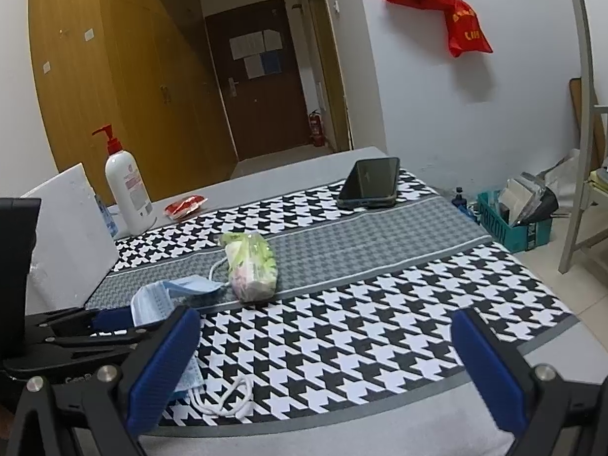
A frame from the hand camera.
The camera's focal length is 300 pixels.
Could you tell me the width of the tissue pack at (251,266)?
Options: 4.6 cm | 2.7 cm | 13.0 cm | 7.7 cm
4.6 cm
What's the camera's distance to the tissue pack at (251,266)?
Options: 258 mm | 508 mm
258 mm
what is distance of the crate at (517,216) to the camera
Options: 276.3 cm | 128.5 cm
128.5 cm
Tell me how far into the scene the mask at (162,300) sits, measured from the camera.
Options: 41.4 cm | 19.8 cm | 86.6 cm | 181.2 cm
19.8 cm
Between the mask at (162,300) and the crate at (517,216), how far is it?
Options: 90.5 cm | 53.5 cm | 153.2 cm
153.2 cm
